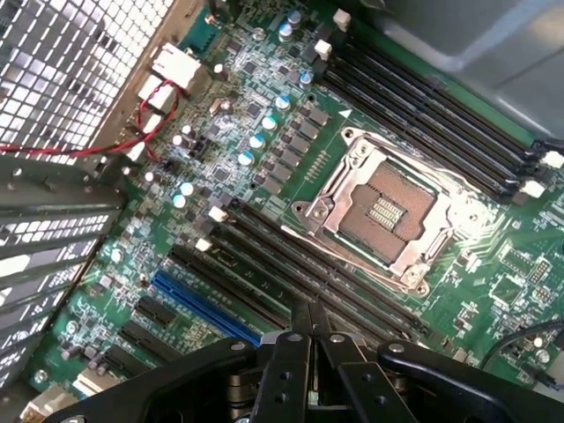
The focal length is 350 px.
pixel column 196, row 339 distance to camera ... 23.1 centimeters.
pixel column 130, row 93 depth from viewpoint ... 19.5 centimeters.
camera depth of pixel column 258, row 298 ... 22.3 centimeters.
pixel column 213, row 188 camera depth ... 22.5 centimeters.
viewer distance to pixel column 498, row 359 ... 21.9 centimeters.
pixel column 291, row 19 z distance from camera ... 20.9 centimeters.
